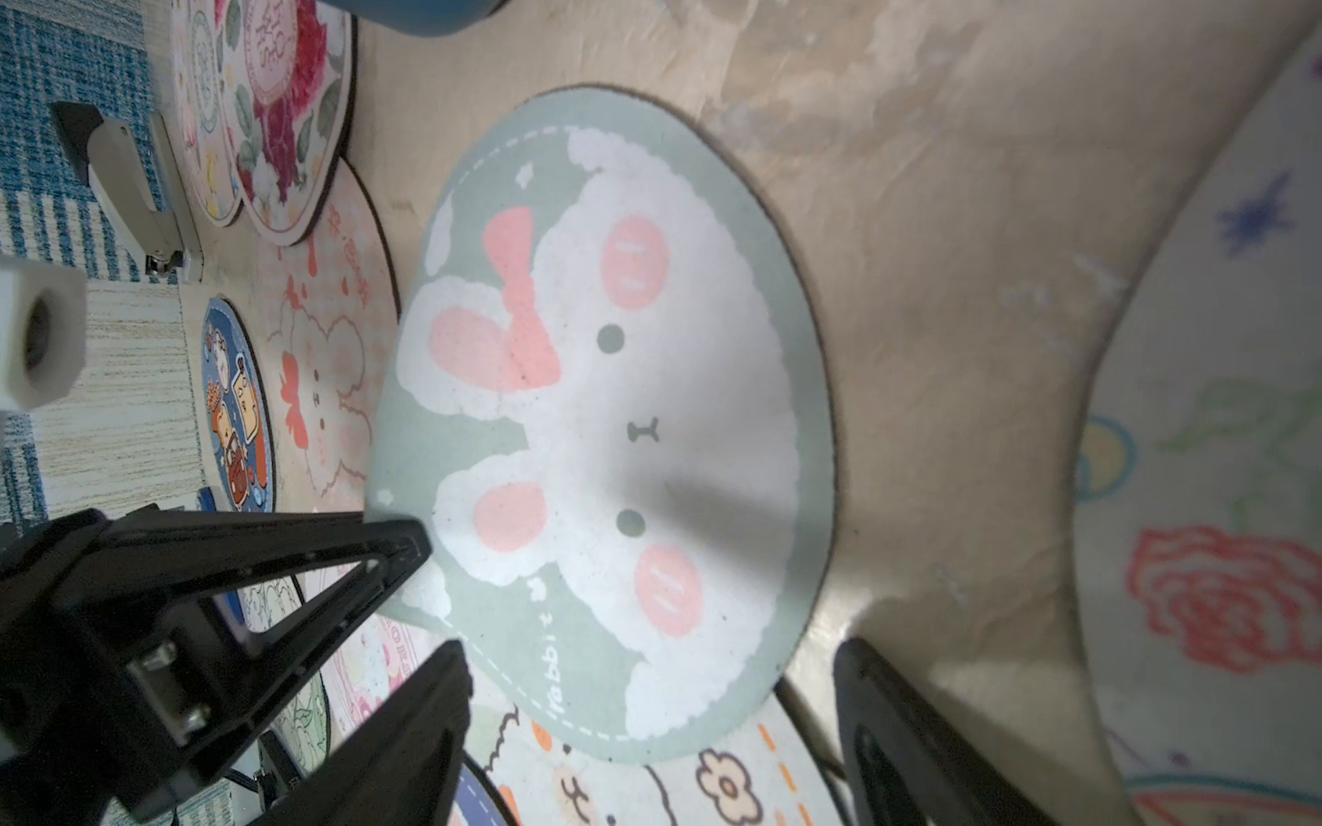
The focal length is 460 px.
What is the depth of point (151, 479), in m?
0.513
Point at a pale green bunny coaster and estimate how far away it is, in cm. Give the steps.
Pixel: (603, 417)
Edges: (541, 723), (692, 133)
Size in the image = √((692 − 541)² + (723 − 133)²) = 609 px
Real size ≈ 17.2 cm
Distance from the camera = focal length × real size ÷ size in the image = 460 × 17.2 ÷ 609 = 13.0 cm
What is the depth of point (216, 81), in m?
0.296
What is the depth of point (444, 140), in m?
0.161
